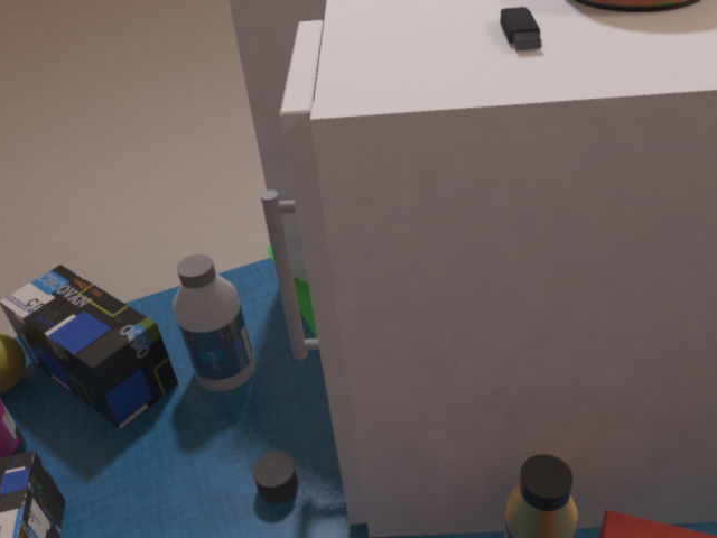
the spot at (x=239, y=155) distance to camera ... 223.1 cm.
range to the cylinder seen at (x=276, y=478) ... 53.0 cm.
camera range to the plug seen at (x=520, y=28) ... 34.1 cm.
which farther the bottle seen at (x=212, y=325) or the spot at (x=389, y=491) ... The bottle seen at (x=212, y=325).
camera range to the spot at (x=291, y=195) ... 66.9 cm.
